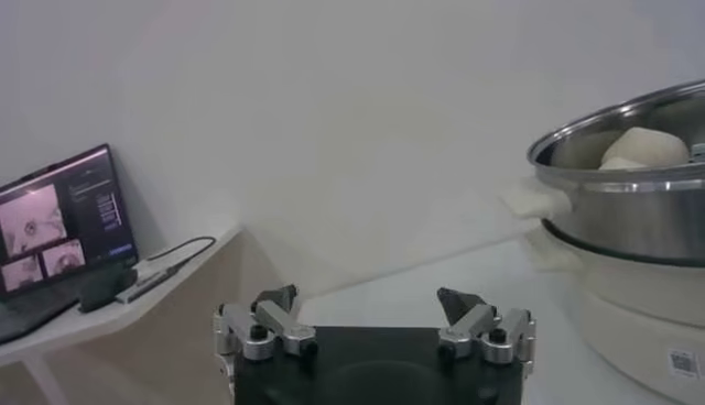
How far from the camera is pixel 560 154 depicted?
1.375 ft

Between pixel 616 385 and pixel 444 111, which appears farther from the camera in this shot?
pixel 444 111

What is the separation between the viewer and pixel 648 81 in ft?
1.935

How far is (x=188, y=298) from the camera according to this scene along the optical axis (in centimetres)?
80.0

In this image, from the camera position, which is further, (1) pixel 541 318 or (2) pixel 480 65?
(2) pixel 480 65

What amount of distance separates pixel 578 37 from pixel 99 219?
944 mm

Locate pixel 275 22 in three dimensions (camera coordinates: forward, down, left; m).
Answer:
(0.634, -0.319, 0.138)

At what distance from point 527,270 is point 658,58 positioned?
1.320 ft

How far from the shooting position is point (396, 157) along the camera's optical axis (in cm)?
67.4

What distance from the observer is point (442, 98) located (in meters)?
0.639

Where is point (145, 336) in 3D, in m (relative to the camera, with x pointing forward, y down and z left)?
(0.843, 0.310, 0.489)

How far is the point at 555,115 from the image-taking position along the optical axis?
624 mm

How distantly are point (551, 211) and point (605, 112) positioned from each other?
209 mm

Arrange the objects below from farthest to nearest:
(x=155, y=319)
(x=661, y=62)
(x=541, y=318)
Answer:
(x=155, y=319)
(x=661, y=62)
(x=541, y=318)

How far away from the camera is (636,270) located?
0.908 ft

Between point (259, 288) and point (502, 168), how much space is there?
0.546 meters

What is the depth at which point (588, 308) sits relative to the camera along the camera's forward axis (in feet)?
1.180

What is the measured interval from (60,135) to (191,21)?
37.2 centimetres

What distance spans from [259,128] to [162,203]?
0.874 ft

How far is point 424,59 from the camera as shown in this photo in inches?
24.62

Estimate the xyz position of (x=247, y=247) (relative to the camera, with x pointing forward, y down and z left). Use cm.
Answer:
(75.1, 8.9, 22.2)

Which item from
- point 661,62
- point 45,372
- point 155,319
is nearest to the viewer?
point 661,62

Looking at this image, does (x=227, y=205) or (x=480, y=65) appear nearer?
(x=480, y=65)
